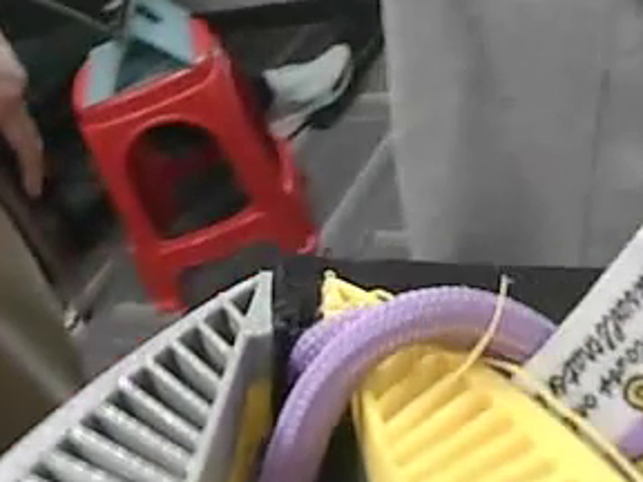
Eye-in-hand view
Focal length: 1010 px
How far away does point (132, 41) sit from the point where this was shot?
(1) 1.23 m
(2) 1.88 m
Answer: 2
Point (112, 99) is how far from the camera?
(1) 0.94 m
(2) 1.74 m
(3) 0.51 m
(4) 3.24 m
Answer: 2
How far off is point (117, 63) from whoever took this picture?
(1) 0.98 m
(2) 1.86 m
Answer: 2
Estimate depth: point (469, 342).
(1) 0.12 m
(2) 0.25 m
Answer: 1
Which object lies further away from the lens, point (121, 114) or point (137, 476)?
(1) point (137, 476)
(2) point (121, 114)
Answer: 2
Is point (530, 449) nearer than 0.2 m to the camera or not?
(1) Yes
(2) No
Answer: 1
